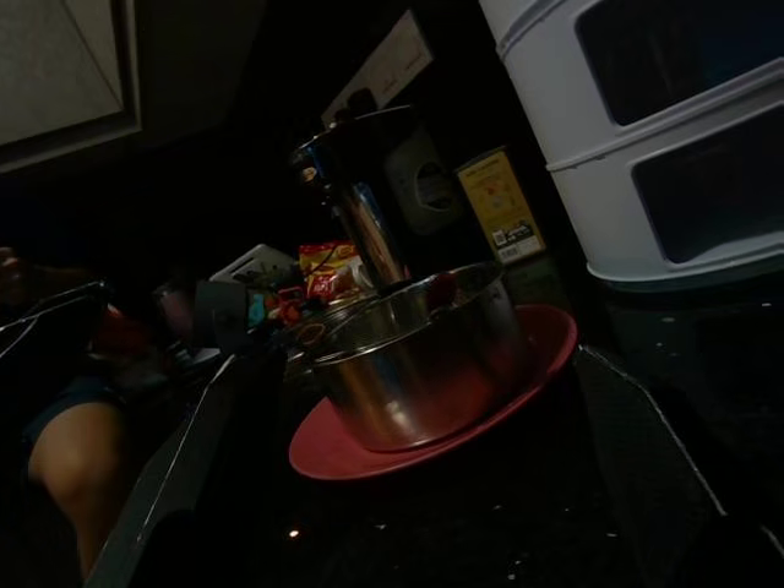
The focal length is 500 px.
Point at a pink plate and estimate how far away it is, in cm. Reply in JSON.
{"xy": [322, 452], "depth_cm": 33.7}
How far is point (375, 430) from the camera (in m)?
0.296
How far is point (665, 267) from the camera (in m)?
0.345
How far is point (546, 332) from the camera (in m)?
0.346
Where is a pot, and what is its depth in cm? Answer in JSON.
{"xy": [431, 355], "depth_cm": 27.7}
